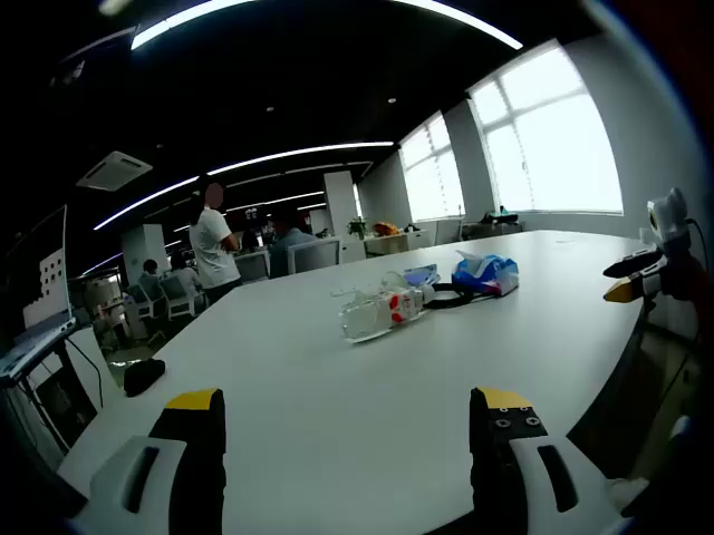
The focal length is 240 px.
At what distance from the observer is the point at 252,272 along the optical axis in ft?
8.241

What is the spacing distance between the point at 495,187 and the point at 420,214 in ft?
7.767

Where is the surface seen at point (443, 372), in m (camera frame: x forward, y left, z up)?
(0.242, -0.102, -0.103)

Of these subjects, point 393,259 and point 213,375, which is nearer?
point 213,375

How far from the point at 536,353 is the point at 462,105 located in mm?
4276

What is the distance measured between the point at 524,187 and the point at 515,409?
10.941 feet

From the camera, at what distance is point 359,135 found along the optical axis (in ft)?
14.889

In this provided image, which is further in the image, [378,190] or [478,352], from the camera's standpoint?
[378,190]

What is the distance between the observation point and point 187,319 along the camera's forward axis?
2923mm

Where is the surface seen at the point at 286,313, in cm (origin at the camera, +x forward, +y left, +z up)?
(57.6, 17.2, -7.9)

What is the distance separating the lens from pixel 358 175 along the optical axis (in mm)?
6328

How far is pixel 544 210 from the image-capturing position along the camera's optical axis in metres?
2.028

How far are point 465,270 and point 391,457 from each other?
1.466 feet

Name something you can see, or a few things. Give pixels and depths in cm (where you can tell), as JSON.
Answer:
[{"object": "white shirt", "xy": [212, 247], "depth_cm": 144.7}, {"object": "white table", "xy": [335, 379], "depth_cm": 27.3}, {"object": "blue tissue pack", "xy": [485, 273], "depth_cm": 44.6}, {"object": "red-and-white label", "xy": [399, 307], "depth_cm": 38.0}, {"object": "coiled black cable", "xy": [446, 295]}]

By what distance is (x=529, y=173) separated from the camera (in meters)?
2.117

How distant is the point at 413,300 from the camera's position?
0.397m

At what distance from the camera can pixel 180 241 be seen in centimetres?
448.0

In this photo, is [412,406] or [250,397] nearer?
[412,406]
